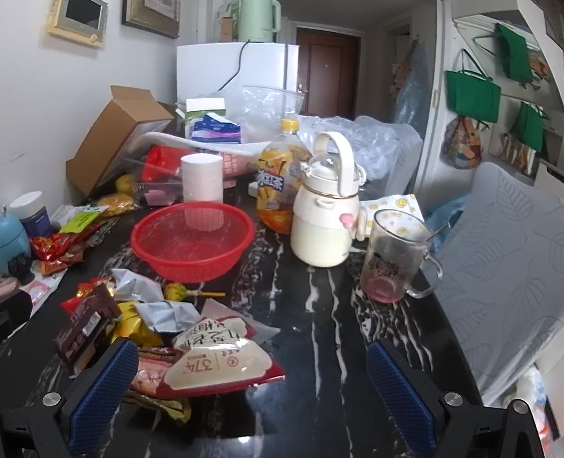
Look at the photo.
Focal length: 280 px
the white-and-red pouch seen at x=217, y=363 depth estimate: 0.178 m
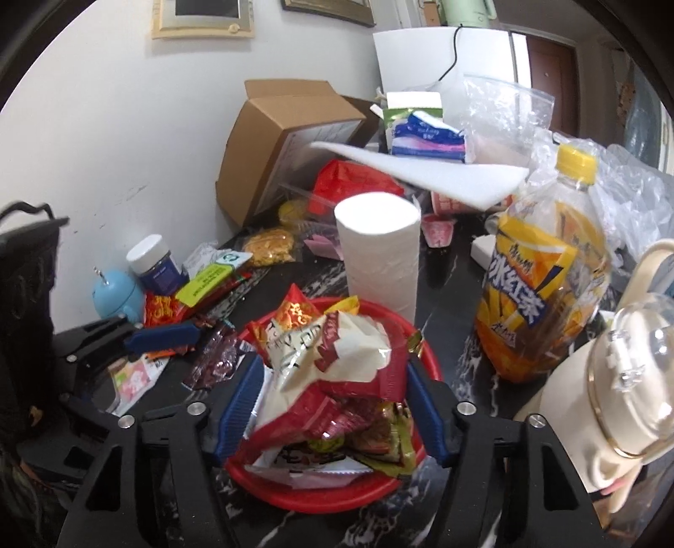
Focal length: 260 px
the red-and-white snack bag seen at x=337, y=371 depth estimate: 0.113 m
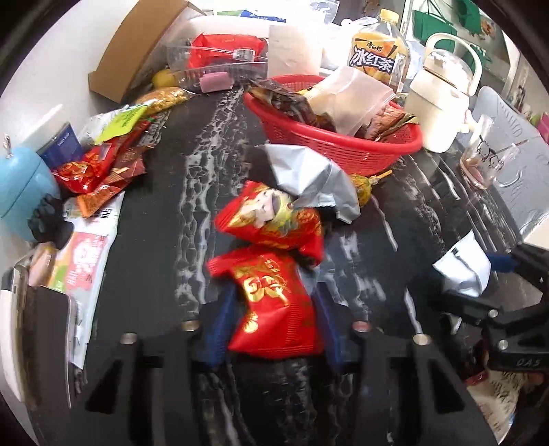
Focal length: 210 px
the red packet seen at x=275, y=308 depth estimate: 0.097 m
